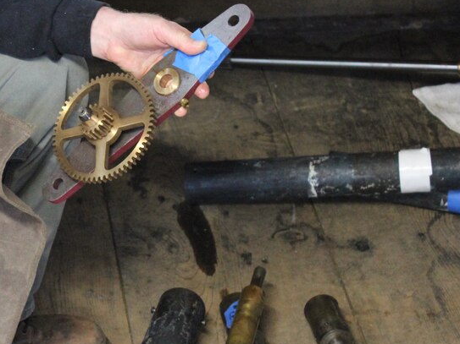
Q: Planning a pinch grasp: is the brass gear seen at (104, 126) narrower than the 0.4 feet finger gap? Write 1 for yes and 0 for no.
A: 0
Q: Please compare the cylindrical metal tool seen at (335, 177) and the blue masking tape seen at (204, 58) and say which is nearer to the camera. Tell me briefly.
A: Should be the blue masking tape.
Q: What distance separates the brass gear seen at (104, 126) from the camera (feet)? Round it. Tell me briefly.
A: About 8 feet from the camera.
